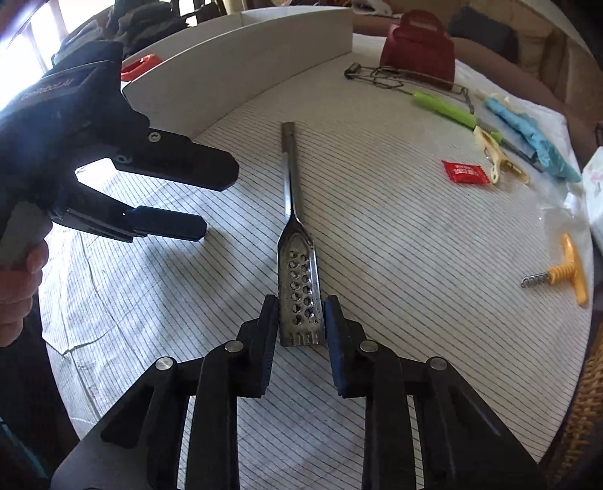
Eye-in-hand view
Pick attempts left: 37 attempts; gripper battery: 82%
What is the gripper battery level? 82%
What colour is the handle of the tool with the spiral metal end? The handle is yellow-orange.
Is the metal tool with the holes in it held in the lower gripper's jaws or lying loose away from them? Its perforated end is between the jaws of the lower gripper.
From the camera, how far is the spot at pixel (430, 248)? Report lengths in inches. 5.5 in
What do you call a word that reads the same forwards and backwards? A palindrome
Compute the depth of the spot at pixel (419, 114) in camera coordinates. Report lengths in inches. 8.5 in
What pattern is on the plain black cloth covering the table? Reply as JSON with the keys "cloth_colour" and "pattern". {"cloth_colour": "white, not plain black", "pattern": "thin dark stripes"}
From this vantage point, how far off is the low white cardboard box wall at (241, 53)? Report lengths in inches. 7.7 in
